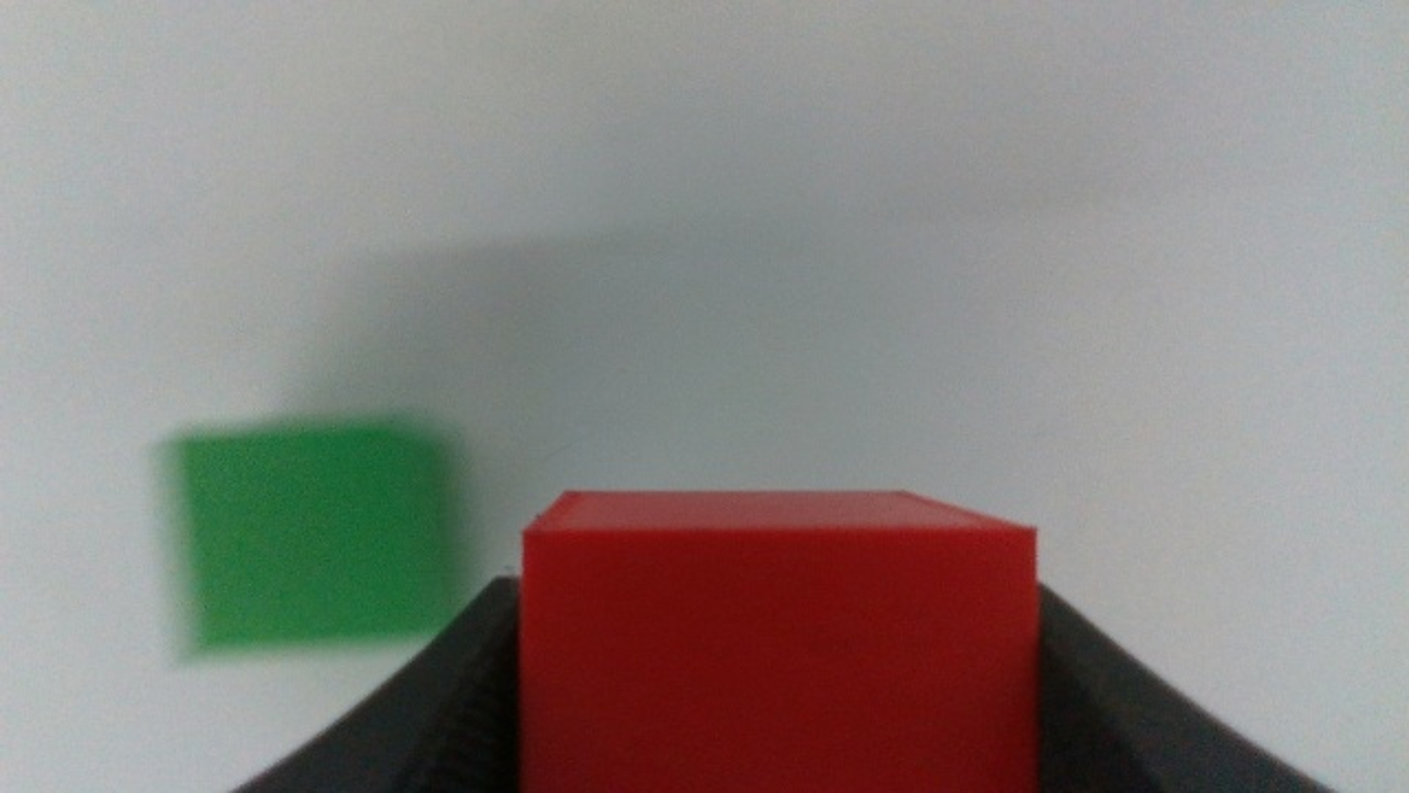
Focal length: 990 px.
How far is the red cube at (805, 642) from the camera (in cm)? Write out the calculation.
Physical size ≈ 5.2 cm
Opposite edges: (520, 642), (1035, 642)
Apparent size = 1035 - 520 = 515 px
Depth = focal length × physical size / apparent size = 990 × 5.2 / 515 = 10.0 cm
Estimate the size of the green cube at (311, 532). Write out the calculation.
Physical size ≈ 6.4 cm
Opposite edges: (183, 542), (449, 522)
Apparent size = √((449 - 183)² + (542 - 522)²) = 267 px
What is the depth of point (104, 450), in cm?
24.9
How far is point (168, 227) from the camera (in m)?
0.257
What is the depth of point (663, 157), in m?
0.265
